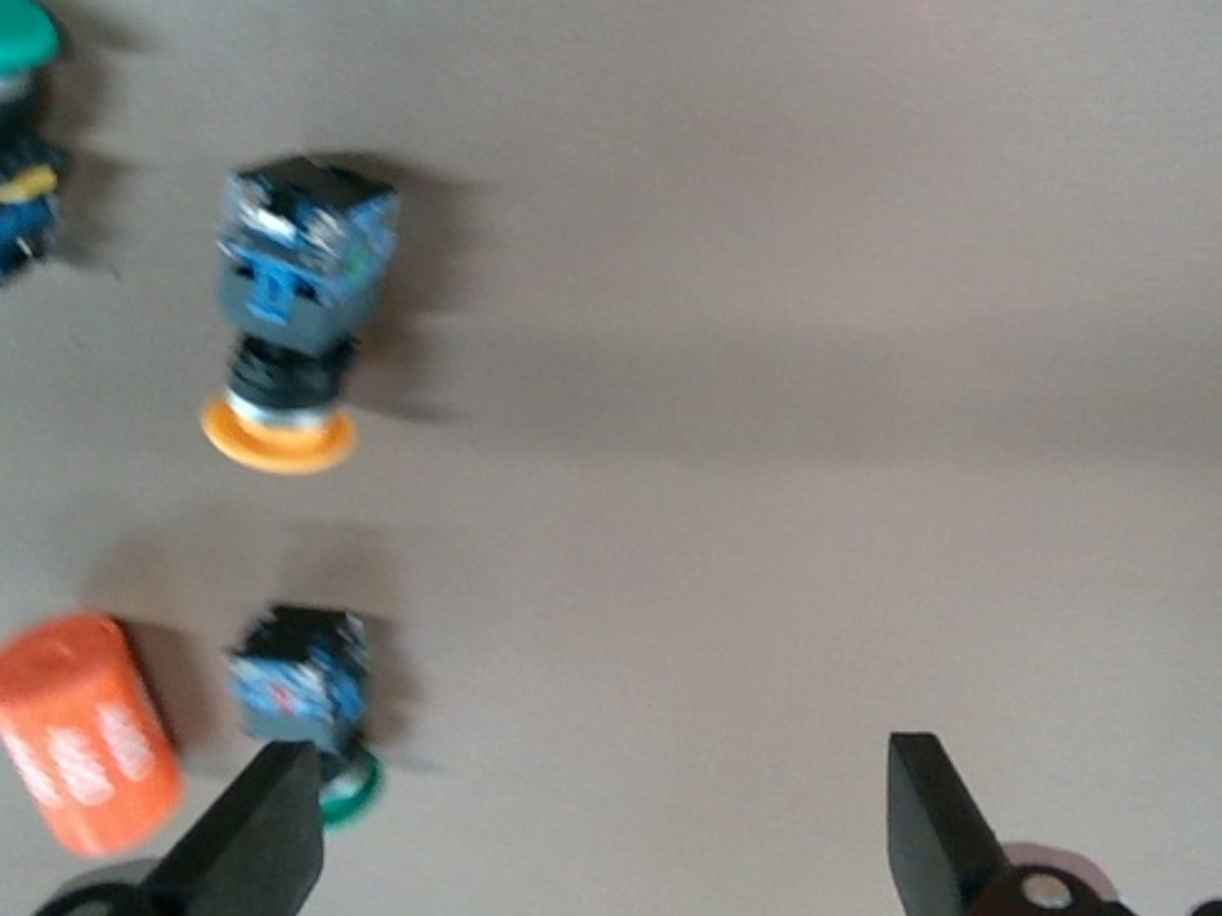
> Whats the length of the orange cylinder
3.7 inches.
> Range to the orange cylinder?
13.5 inches.
